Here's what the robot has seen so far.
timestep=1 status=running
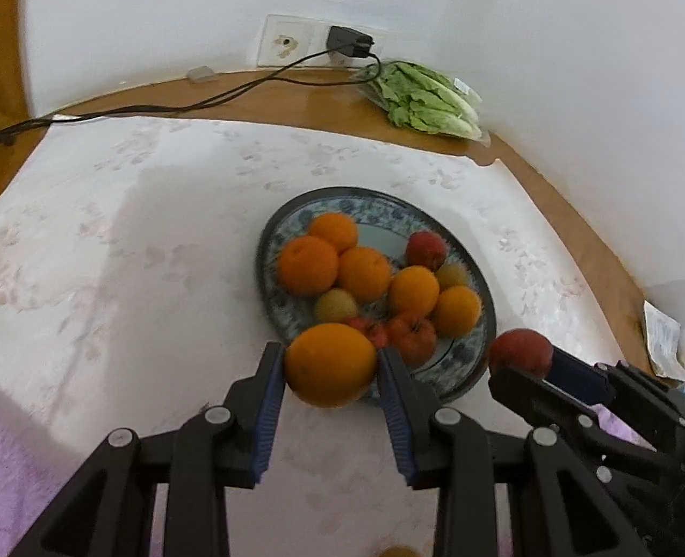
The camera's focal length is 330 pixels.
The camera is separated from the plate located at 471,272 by 25 cm.
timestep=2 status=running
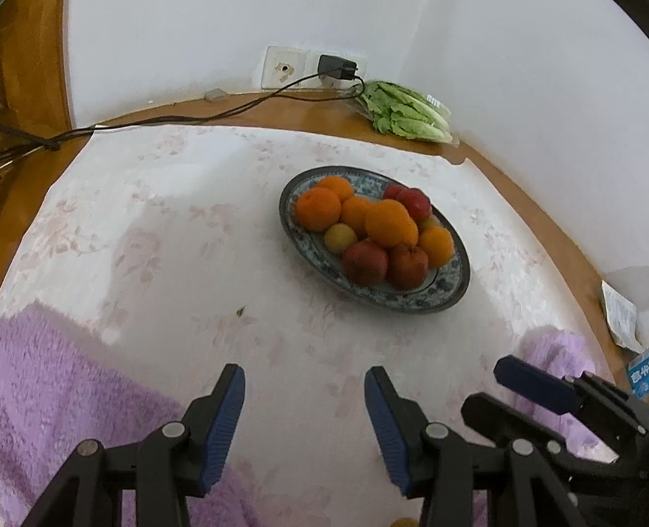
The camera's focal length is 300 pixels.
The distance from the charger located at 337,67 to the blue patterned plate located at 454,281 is 46 cm.
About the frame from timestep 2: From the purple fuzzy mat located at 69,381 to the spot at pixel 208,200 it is 18 cm.
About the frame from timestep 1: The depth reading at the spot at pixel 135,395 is 14 cm.
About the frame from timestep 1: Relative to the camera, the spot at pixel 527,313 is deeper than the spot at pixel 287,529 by 15 cm.
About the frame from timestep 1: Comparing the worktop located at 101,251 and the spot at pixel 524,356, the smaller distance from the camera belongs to the spot at pixel 524,356.
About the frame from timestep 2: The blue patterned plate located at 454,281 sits 24 cm from the camera.
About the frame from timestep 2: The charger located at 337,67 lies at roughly 48 cm from the camera.
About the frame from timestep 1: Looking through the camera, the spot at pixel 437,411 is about 8 cm away.
